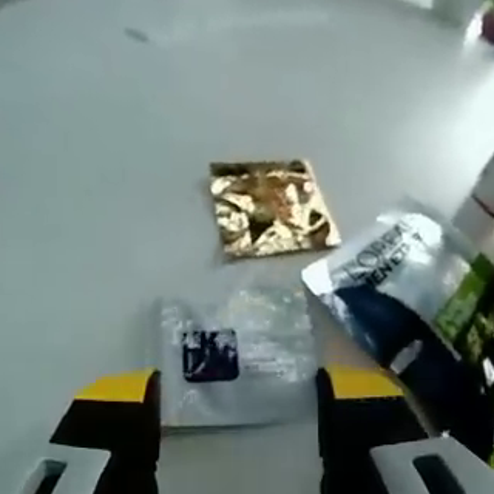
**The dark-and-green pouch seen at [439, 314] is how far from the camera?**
6 in

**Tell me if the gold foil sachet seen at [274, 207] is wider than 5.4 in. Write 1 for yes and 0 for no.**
0

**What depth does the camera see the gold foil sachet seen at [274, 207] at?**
7 in

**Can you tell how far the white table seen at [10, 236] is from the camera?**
6 in

